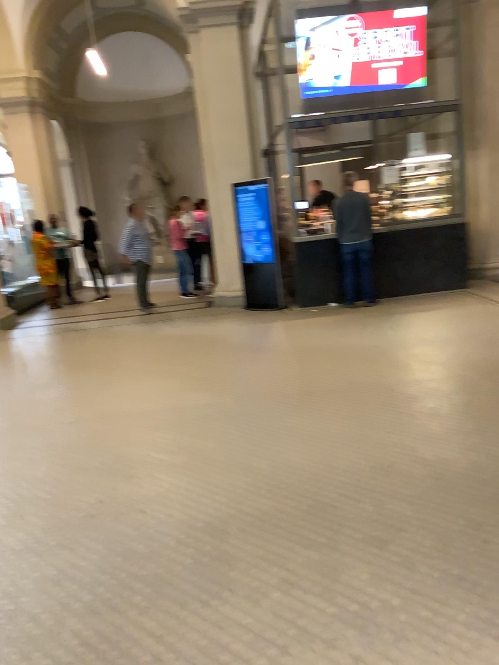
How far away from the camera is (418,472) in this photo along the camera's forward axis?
2916 mm

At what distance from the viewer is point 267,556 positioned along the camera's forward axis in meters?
2.36

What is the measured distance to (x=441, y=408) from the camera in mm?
3736

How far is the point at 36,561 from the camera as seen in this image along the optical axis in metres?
2.50

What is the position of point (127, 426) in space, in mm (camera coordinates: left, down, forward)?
(891, 691, 3998)

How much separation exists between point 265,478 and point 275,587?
0.89 m

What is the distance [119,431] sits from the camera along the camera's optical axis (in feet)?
12.8

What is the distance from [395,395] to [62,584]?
261cm

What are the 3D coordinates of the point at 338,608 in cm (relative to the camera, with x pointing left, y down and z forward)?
(-32, 102, 203)

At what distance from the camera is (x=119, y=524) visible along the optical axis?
2717mm

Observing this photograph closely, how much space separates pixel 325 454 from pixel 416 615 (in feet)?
4.34

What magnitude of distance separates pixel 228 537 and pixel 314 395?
1.86m

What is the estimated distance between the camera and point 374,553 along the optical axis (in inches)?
90.6

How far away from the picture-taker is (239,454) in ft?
11.0

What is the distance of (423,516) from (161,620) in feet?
4.06

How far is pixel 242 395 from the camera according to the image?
438 centimetres

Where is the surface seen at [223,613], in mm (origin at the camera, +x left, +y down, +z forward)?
(101, 1053, 2059)
